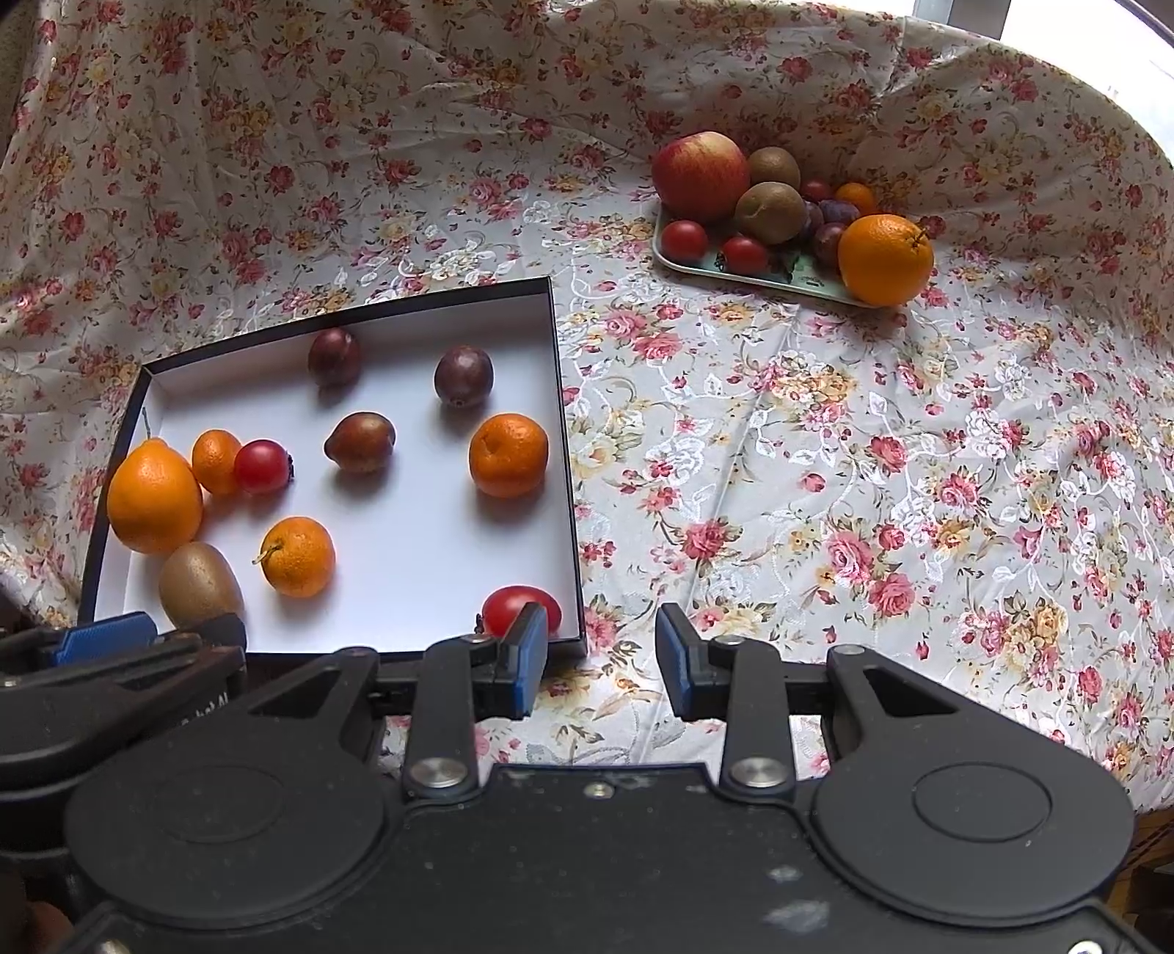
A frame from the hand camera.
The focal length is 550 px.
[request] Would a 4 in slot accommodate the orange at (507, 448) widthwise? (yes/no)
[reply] Yes.
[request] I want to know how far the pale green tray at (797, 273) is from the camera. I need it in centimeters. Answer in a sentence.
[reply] From where the picture was taken, the pale green tray at (797, 273) is about 36.8 cm away.
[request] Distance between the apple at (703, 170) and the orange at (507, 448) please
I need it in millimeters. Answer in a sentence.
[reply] The vector from the apple at (703, 170) to the orange at (507, 448) has a length of 246 mm.
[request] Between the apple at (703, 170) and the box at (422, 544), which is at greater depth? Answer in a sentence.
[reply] Depth comparison of the apple at (703, 170) and the box at (422, 544): the farther is the apple.
